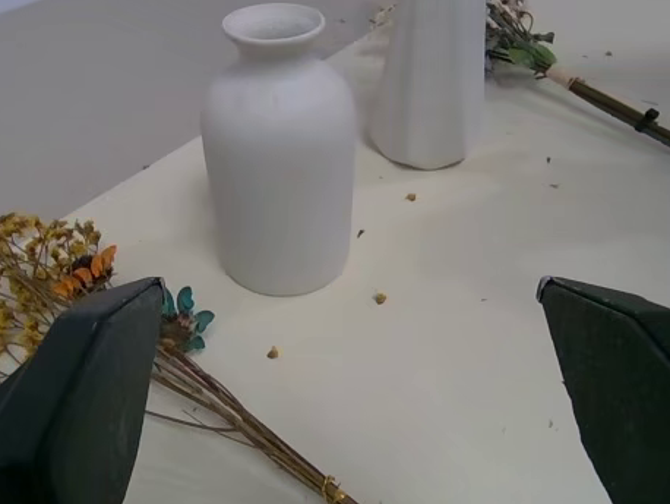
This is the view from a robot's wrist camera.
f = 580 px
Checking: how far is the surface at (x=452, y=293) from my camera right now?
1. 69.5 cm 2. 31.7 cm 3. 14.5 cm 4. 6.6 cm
2
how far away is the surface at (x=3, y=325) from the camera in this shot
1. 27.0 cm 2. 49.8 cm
1
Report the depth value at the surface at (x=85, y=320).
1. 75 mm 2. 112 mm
1
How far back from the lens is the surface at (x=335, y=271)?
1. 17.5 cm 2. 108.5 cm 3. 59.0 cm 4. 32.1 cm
4
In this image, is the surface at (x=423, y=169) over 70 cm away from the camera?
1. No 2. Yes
1
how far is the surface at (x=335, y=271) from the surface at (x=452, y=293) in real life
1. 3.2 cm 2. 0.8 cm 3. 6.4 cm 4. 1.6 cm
3
